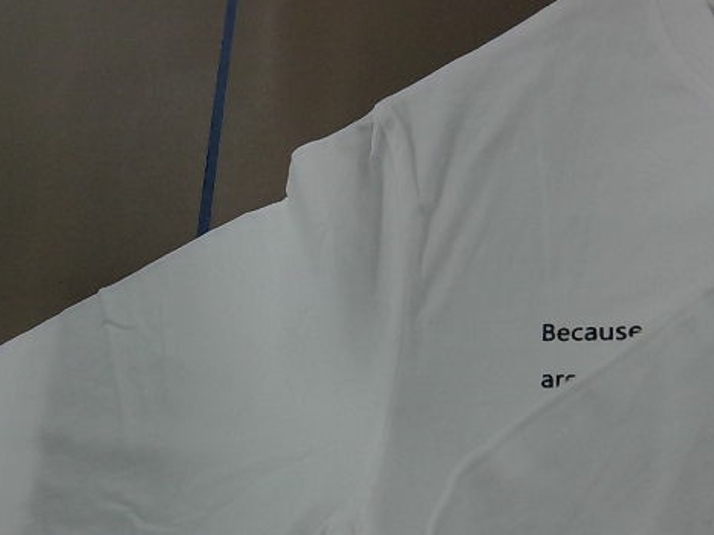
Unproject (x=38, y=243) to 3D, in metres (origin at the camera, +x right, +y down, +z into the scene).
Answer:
(-0.260, -0.019, 0.571)

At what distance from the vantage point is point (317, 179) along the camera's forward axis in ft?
1.45

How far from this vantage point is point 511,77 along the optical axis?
0.40m

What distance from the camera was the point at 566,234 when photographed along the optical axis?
357 mm

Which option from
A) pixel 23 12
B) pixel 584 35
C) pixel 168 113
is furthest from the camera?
pixel 23 12

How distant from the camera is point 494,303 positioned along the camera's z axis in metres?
0.37

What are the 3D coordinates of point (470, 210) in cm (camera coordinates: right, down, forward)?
(6.1, -3.1, 38.7)

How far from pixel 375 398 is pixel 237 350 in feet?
0.34

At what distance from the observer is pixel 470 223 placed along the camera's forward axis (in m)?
0.39

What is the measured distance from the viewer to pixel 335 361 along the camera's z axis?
40.3 centimetres

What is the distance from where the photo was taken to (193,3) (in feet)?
1.81

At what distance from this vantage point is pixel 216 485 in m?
0.42

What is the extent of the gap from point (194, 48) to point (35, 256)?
0.694 ft

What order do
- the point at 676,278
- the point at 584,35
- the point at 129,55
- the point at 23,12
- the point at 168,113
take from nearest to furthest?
1. the point at 676,278
2. the point at 584,35
3. the point at 168,113
4. the point at 129,55
5. the point at 23,12

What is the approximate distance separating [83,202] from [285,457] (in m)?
0.28

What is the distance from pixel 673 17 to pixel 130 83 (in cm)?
39.5

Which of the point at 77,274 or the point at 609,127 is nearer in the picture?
the point at 609,127

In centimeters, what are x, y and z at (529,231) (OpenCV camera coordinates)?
(8.8, -1.8, 36.7)

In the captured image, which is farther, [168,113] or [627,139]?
[168,113]

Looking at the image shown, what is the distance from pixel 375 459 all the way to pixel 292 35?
0.29m

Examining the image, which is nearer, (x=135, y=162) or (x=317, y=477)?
(x=317, y=477)

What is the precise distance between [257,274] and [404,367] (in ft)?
0.40

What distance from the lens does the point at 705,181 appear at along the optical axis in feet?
1.09
